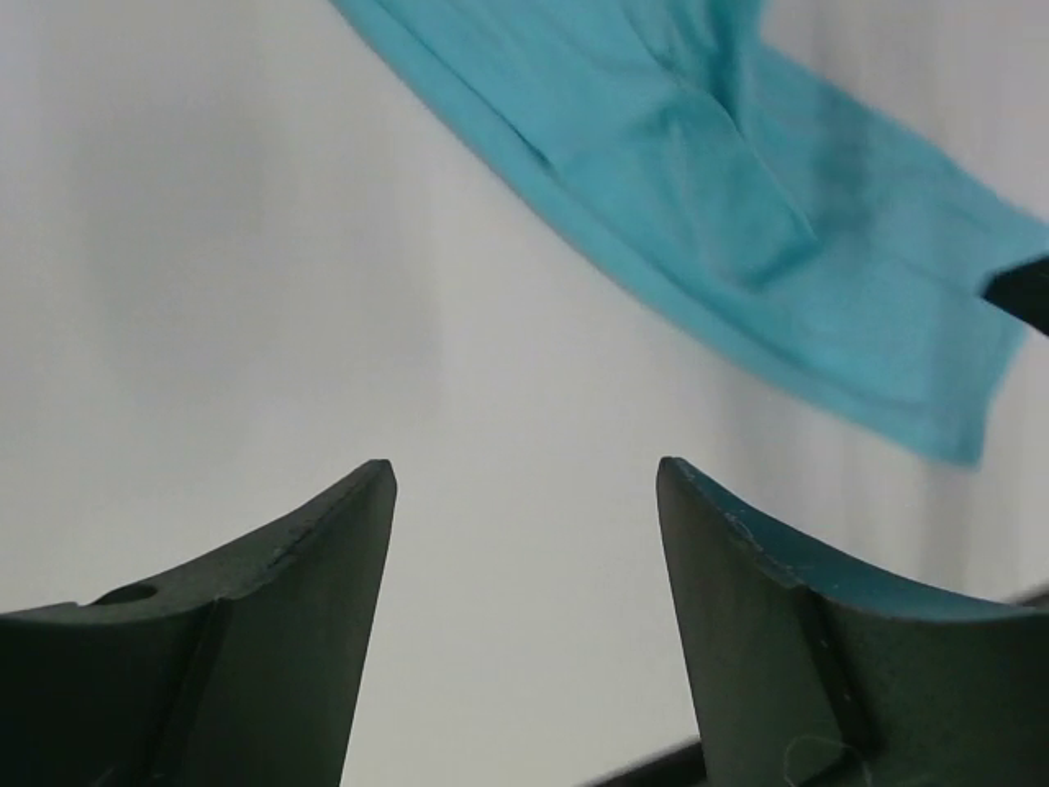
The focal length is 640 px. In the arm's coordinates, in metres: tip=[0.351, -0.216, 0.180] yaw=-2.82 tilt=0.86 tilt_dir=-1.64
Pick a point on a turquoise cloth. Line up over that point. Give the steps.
Turquoise cloth: at (777, 217)
Spot straight below the gripper: (380, 393)
Gap right in the picture ≈ 0.240 m
Gap up in the picture ≈ 0.094 m
Picture right, in the arm's axes = (cos(yaw), sin(yaw)) = (cos(-2.82), sin(-2.82)) = (-0.949, -0.316)
Picture up, in the arm's axes = (-sin(yaw), cos(yaw)) = (0.316, -0.949)
Move = gap right × picture right + gap up × picture up = 0.240 × (-0.949, -0.316) + 0.094 × (0.316, -0.949) = (-0.198, -0.165) m
Goal = tip + move = (0.351, -0.216) + (-0.198, -0.165) = (0.153, -0.381) m
Length of the move = √((-0.198)² + (-0.165)²) = 0.258 m
Lined up to begin with (within 0.02 m)? 0.258 ≥ 0.02, so no
